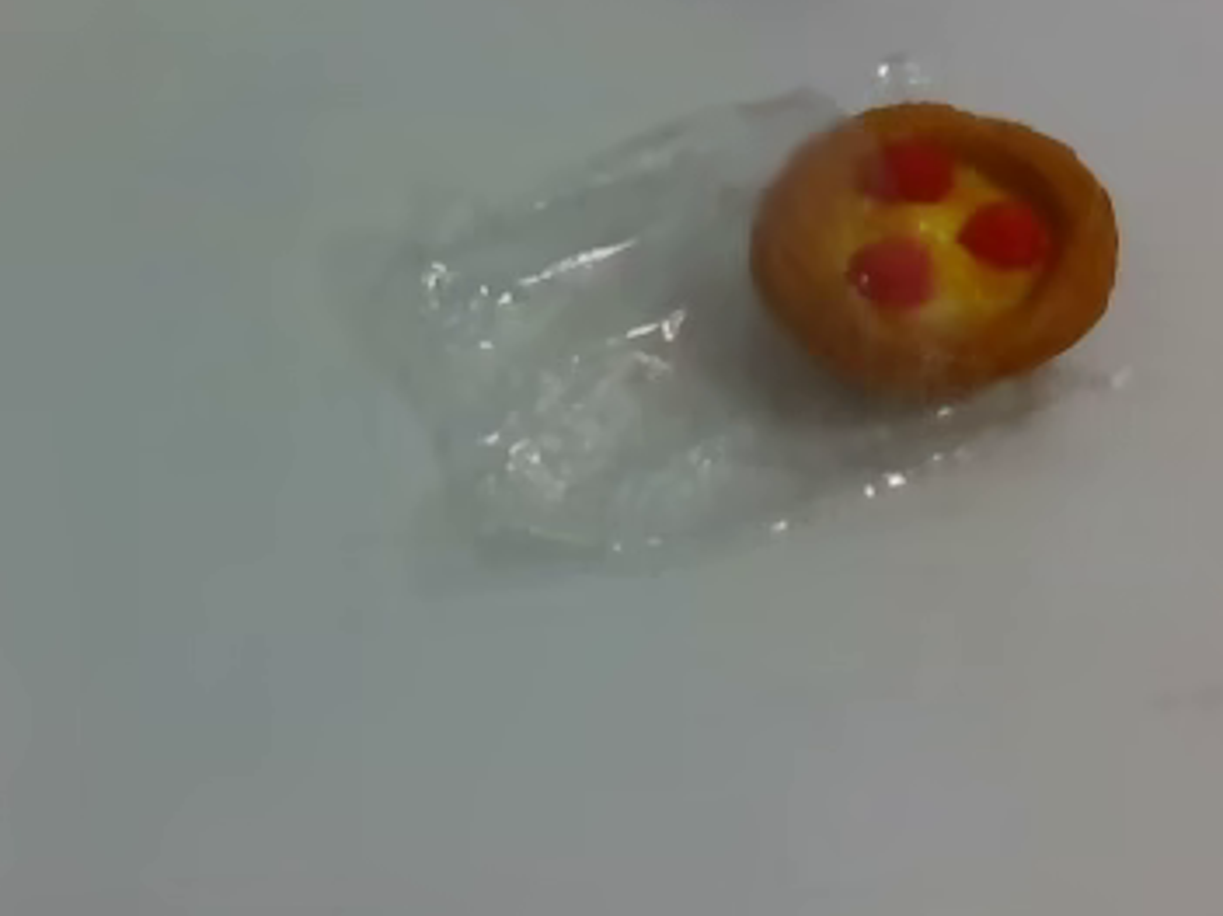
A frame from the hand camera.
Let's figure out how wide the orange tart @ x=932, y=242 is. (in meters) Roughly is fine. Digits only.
0.07
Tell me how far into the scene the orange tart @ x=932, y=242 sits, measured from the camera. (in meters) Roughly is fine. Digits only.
0.44
